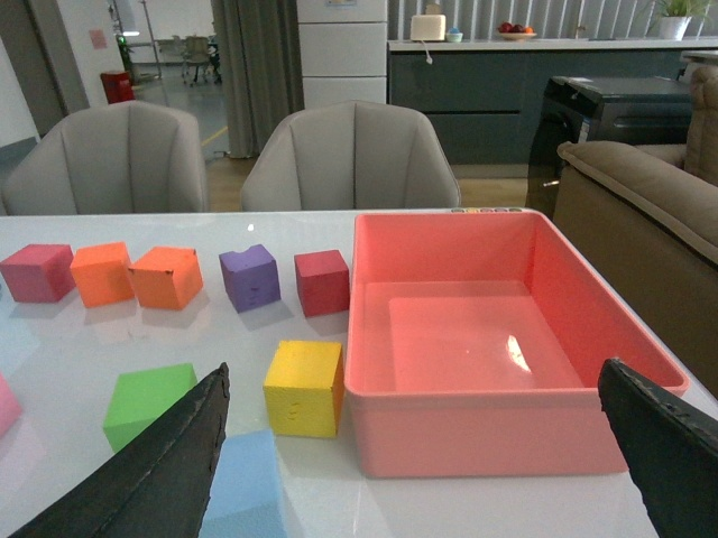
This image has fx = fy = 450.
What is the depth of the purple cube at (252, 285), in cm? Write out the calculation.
Actual size ≈ 7.5 cm
Opposite edges: (244, 251), (258, 306)
Size in pixels = √((258 − 244)² + (306 − 251)²) = 57 px
Depth = focal length × actual size / size in pixels = 450 × 7.5 / 57 = 59.2 cm
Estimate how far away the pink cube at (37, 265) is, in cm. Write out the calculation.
Actual size ≈ 7.9 cm
Opposite edges: (37, 244), (37, 302)
Size in pixels = 302 − 244 = 58 px
Depth = focal length × actual size / size in pixels = 450 × 7.9 / 58 = 61.3 cm
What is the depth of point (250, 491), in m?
0.287
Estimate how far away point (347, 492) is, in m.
0.361
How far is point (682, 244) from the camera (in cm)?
108.1
